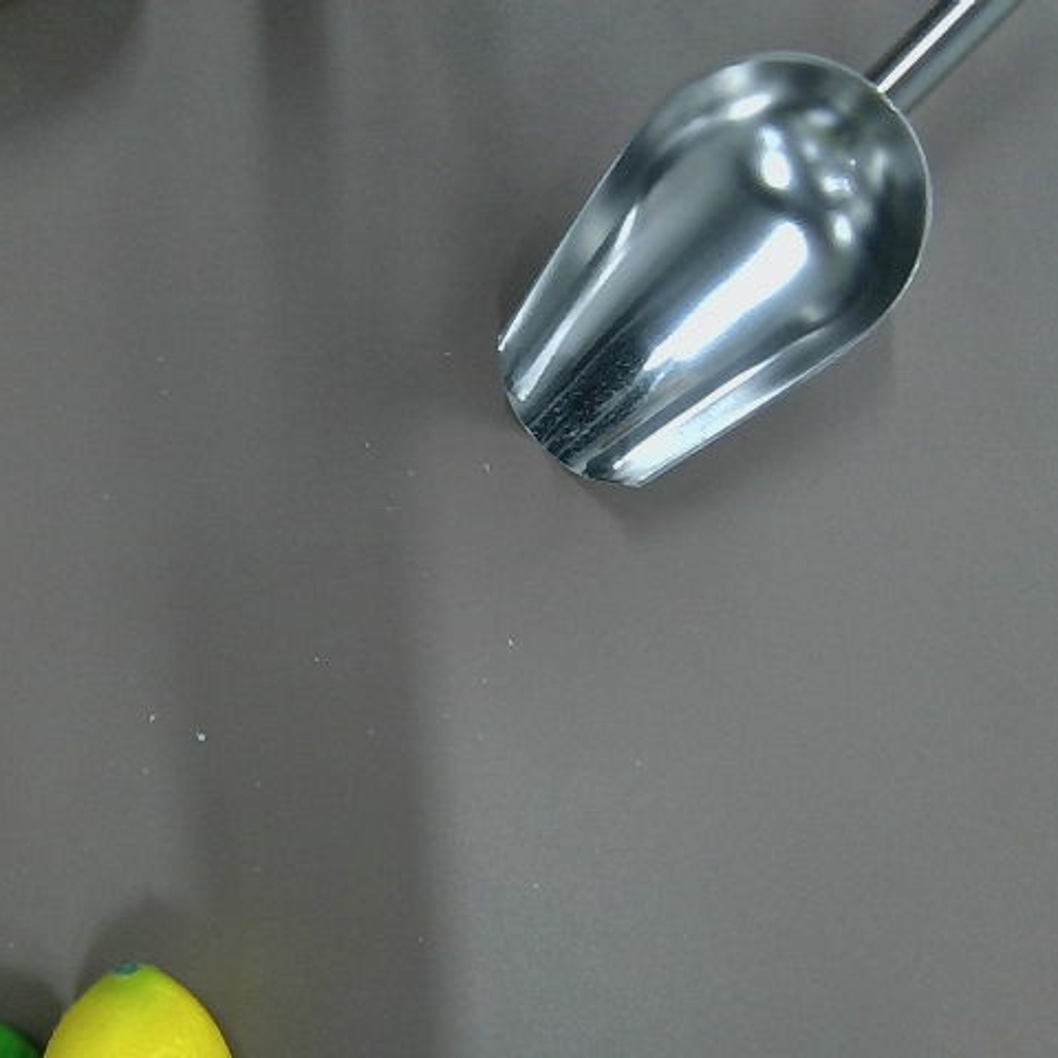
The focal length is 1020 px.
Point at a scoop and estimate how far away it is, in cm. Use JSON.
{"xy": [719, 265], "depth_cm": 33.0}
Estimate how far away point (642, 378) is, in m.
0.336
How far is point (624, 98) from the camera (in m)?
0.357
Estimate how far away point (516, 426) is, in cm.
36.0
